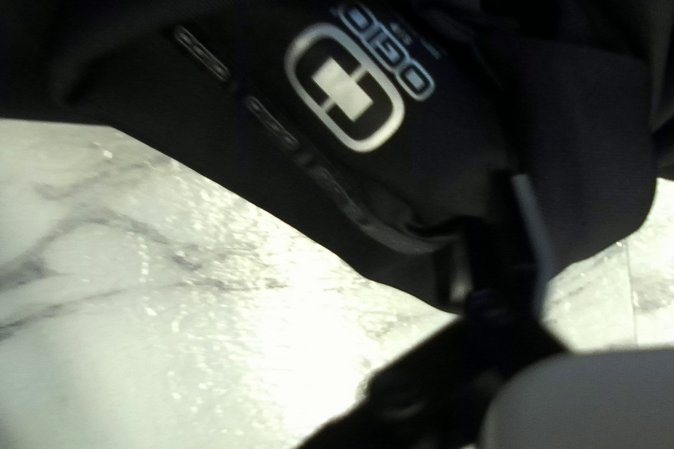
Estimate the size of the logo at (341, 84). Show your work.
Real span ≈ 3.9 cm
Endpoints: (296, 38), (391, 136)
Span in pixels = √((391 - 296)² + (136 - 38)²) = 136 px
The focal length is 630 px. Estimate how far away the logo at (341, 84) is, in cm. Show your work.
Depth = focal length · real span / span in pixels = 630 · 3.9 / 136 = 18.1 cm
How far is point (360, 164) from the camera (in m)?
0.19
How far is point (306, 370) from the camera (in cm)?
28.5
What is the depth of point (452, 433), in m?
0.10
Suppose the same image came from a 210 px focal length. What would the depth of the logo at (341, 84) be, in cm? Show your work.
Depth = focal length · real span / span in pixels = 210 · 3.9 / 136 = 6.0 cm
